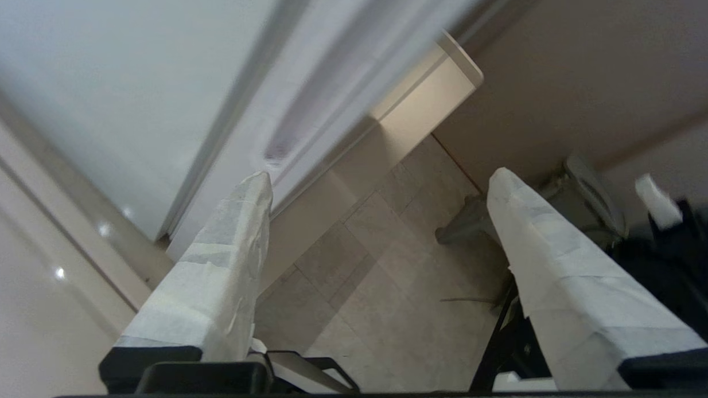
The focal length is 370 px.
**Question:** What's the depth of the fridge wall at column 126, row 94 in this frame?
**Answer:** about 21.3cm

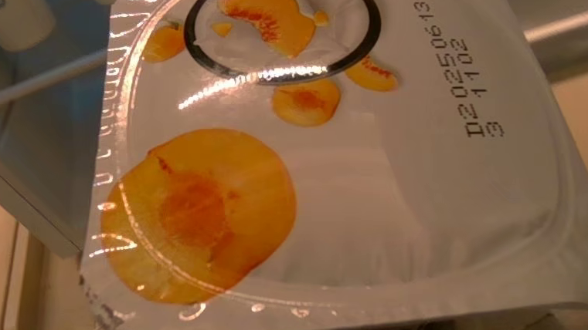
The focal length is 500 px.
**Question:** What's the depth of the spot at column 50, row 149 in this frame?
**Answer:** about 49.3cm

